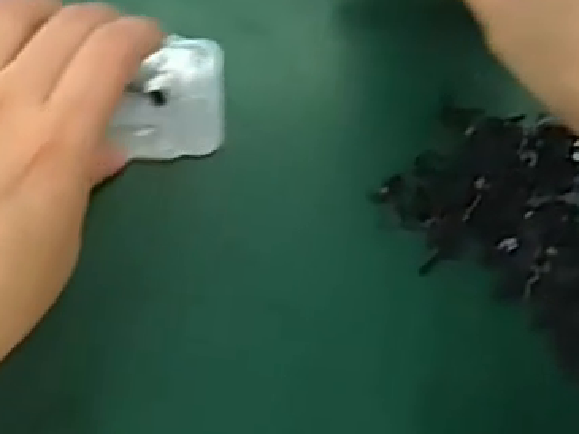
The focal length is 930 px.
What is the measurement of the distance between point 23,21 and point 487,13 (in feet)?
0.491

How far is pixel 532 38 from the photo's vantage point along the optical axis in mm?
304

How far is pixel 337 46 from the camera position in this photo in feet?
1.197

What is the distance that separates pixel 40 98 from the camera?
27.0cm

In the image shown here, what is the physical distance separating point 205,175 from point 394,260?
0.078 meters

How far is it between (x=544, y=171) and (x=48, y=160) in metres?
0.199

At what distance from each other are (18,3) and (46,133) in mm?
53

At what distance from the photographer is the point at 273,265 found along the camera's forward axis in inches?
13.84

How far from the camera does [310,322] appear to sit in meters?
0.351

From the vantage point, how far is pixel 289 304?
35.1 centimetres

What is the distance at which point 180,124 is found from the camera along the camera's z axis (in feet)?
1.130

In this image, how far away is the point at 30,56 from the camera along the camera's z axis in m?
0.278

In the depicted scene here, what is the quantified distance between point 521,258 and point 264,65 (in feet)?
0.401

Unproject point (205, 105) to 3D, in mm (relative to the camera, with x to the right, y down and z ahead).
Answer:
(-32, -42, 347)

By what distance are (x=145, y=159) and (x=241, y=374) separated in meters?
0.087

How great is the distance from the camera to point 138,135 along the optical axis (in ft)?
1.116

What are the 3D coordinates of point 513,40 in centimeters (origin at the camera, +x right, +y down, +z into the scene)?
(6.8, -5.5, 30.9)

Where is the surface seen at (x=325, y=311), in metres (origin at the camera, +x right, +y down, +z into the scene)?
(0.012, 0.035, 0.353)
